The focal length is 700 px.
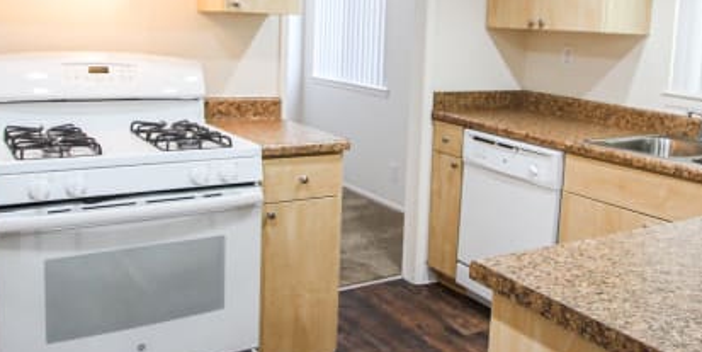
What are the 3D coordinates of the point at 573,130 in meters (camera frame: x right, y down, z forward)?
(1.01, -0.21, 3.08)

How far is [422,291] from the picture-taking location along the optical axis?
3.64m

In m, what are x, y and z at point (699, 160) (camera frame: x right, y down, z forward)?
(1.33, -0.05, 2.53)

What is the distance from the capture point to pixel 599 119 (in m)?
3.33

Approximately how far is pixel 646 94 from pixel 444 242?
4.06 feet

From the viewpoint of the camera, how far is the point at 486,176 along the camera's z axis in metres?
3.24

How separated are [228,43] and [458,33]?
120 centimetres

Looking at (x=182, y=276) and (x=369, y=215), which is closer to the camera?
(x=182, y=276)

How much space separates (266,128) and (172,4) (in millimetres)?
607

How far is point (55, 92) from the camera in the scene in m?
2.59

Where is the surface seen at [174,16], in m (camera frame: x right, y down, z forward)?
(-0.68, -0.64, 2.89)

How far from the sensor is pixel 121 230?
221 centimetres

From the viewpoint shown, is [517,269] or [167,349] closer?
[517,269]

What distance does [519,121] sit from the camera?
10.8 ft

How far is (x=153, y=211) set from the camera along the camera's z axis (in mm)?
2221

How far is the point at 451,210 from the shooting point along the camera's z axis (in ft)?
11.5

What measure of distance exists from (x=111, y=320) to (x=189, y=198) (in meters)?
0.41

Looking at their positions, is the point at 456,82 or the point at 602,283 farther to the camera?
the point at 456,82

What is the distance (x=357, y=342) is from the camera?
3084 millimetres

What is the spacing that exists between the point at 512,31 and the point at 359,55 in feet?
5.73

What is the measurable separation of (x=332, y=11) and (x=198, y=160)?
356cm

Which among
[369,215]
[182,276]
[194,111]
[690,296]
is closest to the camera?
[690,296]

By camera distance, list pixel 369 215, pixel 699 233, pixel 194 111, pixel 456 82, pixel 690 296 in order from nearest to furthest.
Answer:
pixel 690 296 → pixel 699 233 → pixel 194 111 → pixel 456 82 → pixel 369 215
